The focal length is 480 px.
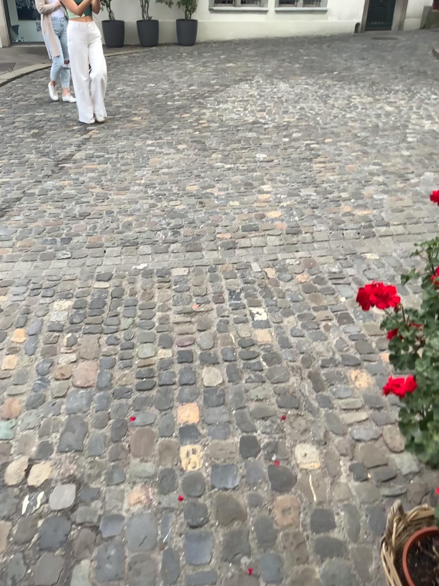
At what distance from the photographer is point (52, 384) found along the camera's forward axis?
2.13 metres

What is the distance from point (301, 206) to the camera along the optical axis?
12.2 ft

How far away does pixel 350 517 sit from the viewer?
156 centimetres

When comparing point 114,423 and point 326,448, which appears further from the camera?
point 114,423

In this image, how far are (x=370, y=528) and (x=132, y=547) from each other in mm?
744

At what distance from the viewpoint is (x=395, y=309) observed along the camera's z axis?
1.03 m

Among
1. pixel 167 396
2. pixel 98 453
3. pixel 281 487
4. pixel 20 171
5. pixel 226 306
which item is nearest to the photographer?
pixel 281 487

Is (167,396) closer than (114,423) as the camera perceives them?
No

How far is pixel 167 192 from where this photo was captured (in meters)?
4.05

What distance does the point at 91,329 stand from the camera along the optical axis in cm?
248

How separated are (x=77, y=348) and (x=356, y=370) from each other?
4.31ft

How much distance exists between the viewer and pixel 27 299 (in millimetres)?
2732

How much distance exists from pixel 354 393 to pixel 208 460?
70cm

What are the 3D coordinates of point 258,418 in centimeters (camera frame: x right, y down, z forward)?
(16, 53, 193)

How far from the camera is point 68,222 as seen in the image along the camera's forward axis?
3609mm

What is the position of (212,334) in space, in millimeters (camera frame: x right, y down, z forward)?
(-30, 237, 2420)

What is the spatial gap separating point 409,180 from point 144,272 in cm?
248

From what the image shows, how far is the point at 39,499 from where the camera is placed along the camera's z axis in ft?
5.37

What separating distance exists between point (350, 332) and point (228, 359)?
642 millimetres

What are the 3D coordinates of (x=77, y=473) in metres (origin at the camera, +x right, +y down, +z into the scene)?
(-0.50, 0.66, 1.72)

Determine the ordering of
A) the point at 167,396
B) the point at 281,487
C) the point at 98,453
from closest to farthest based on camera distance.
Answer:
the point at 281,487, the point at 98,453, the point at 167,396

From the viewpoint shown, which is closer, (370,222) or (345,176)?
(370,222)

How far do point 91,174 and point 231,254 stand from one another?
1.99 metres
